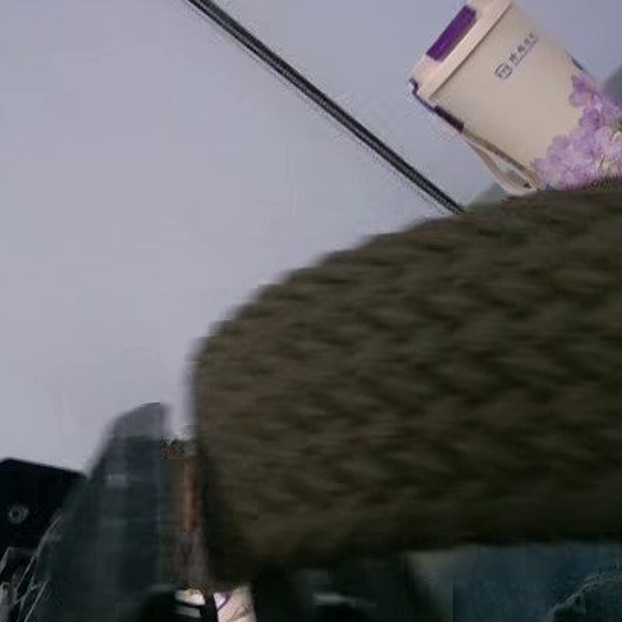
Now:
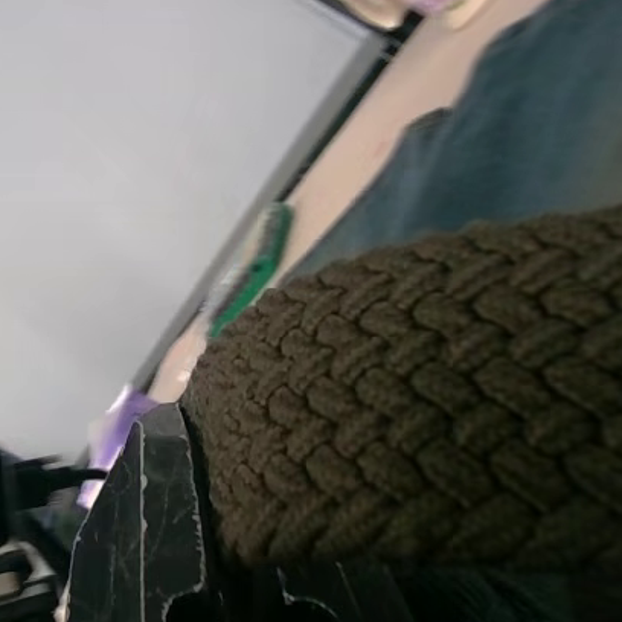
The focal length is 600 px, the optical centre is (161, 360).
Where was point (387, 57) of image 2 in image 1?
hidden
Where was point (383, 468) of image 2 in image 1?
on the gripper
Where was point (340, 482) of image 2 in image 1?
on the gripper
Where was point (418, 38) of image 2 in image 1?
hidden
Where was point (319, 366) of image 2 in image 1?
on the gripper
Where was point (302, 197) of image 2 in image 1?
hidden
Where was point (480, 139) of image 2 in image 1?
out of view
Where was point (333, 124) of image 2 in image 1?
hidden
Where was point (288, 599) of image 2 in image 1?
on the gripper
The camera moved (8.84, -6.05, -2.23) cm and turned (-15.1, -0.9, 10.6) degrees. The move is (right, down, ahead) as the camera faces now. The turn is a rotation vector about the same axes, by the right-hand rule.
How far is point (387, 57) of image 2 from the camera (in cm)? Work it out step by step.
Match in image 1: hidden, so can't triangulate
Depth ≈ 67.3 cm
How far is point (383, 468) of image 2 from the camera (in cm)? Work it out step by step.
Match in image 1: it moves with the camera, so can't triangulate
Depth ≈ 5.7 cm
